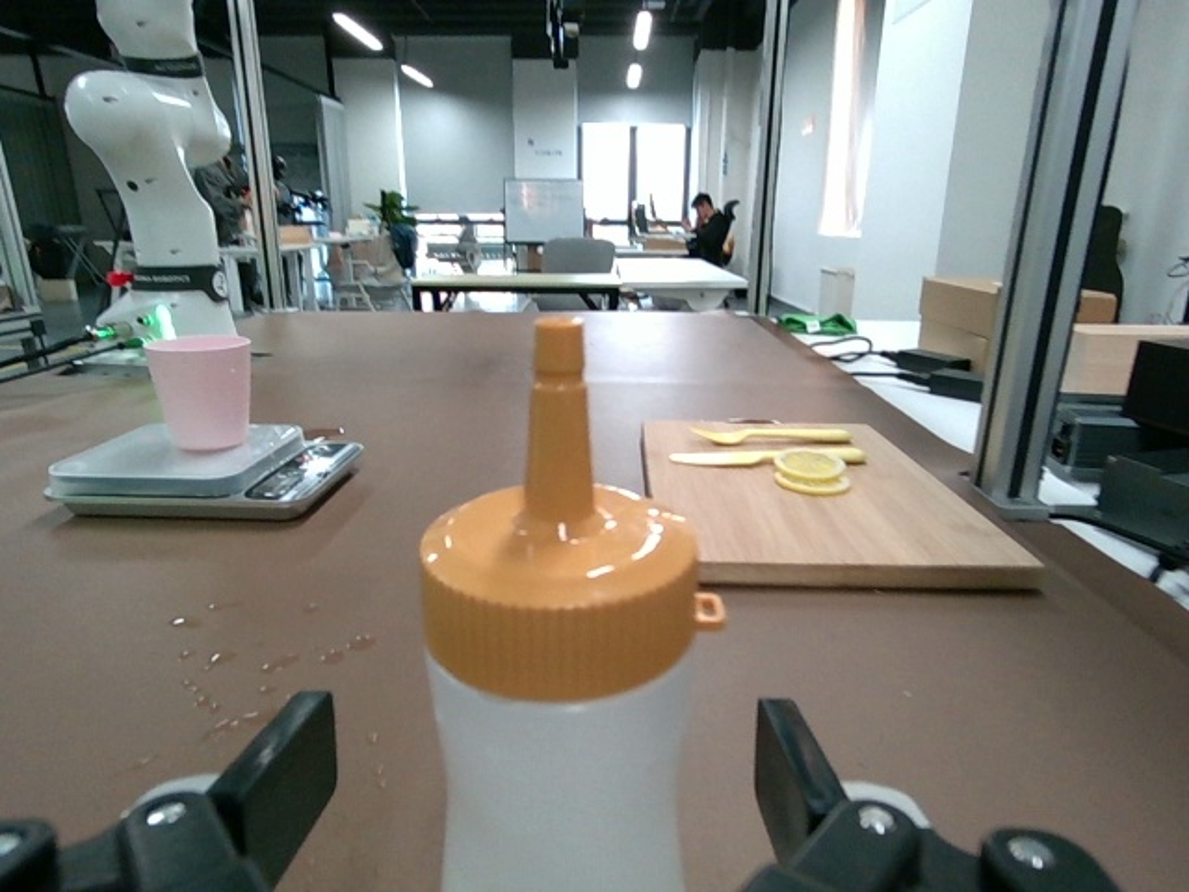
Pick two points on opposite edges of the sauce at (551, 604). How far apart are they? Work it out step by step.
Physical size ≈ 5.9 cm
Edge pixels: (422, 604), (721, 604)
Size in pixels = 721 - 422 = 299 px
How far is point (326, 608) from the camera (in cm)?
41.8
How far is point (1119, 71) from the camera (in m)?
0.47
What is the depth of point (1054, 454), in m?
0.68
